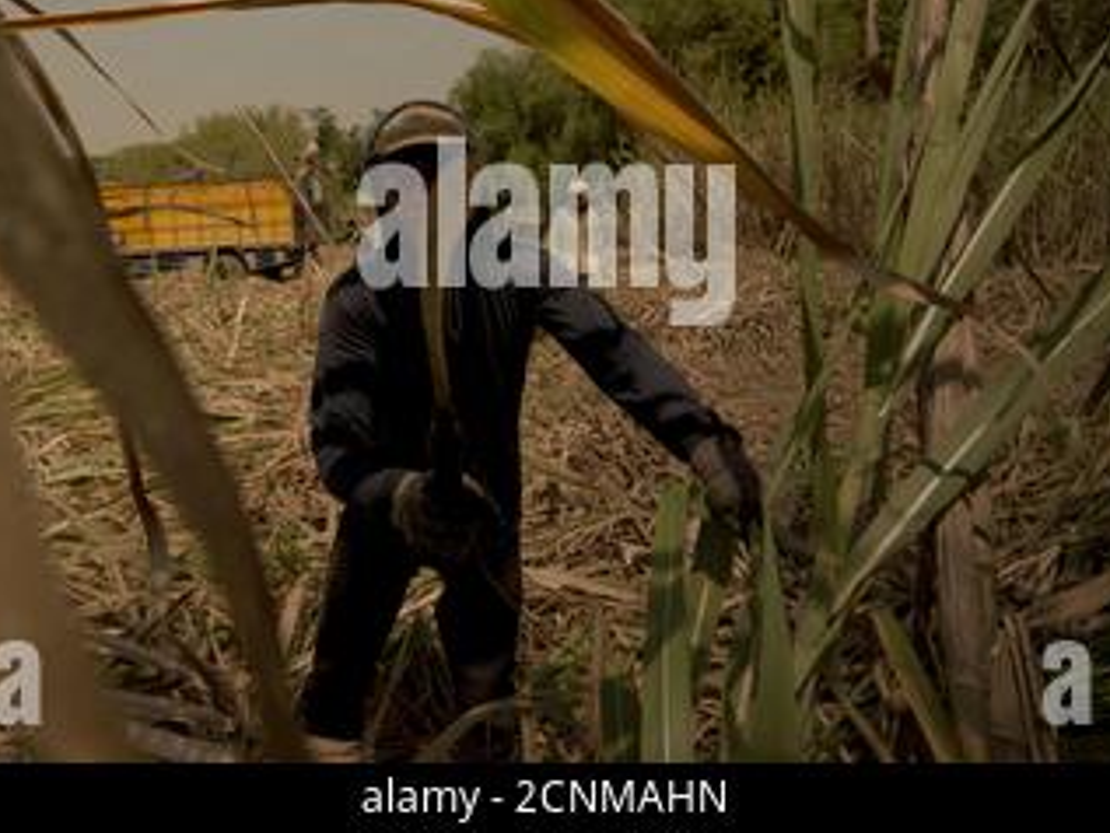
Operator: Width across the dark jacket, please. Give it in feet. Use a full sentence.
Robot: The real width of the dark jacket is roughly 1.9ft.
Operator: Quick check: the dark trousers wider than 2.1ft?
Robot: Nope.
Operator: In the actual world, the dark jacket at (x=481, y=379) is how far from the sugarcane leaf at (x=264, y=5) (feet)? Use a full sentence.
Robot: The sugarcane leaf at (x=264, y=5) lies at a distance from the dark jacket at (x=481, y=379) of about 6.6ft.
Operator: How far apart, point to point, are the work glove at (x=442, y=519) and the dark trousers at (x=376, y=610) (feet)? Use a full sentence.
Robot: A string stretched from the work glove at (x=442, y=519) to the dark trousers at (x=376, y=610) would measure 1.9ft.
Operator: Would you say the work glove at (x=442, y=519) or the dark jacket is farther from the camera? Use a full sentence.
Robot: Of the work glove at (x=442, y=519) and the dark jacket, the camera is farther from the dark jacket.
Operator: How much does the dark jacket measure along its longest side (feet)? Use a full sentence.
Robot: A ruler laid along the dark jacket would read about 2.9ft.
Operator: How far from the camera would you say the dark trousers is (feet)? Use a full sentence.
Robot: The dark trousers is at a depth of 10.3ft.
